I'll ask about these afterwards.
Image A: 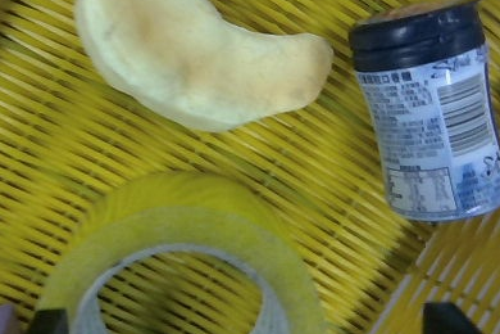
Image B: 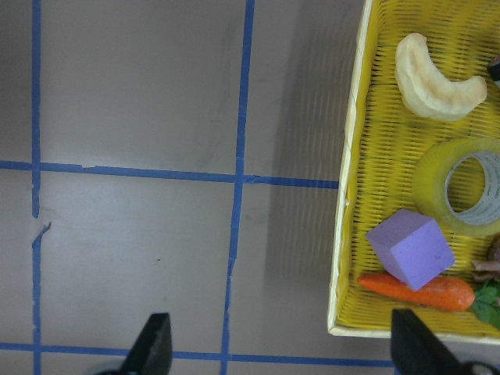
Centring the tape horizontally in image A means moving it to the right.
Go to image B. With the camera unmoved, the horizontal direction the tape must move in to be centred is left.
